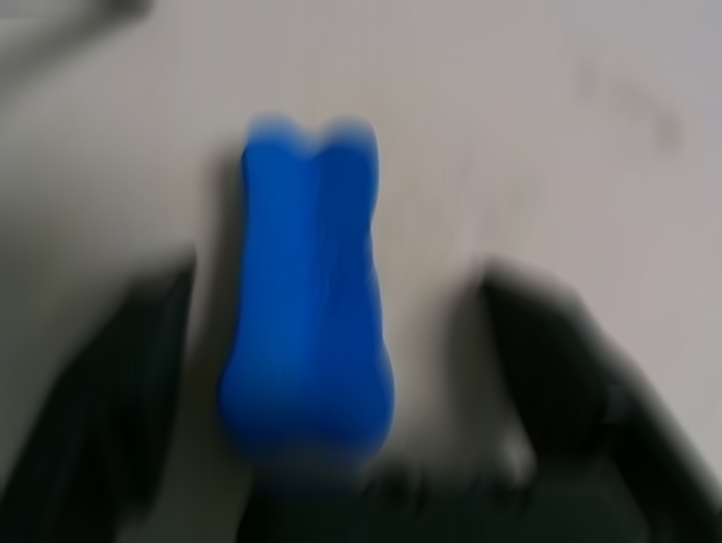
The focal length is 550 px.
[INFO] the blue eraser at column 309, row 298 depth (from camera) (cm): 13
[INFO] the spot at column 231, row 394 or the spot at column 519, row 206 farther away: spot at column 519, row 206
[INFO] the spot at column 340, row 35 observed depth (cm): 18
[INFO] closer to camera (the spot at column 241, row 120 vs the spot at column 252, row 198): spot at column 252, row 198
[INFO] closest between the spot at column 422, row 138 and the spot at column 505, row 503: spot at column 505, row 503
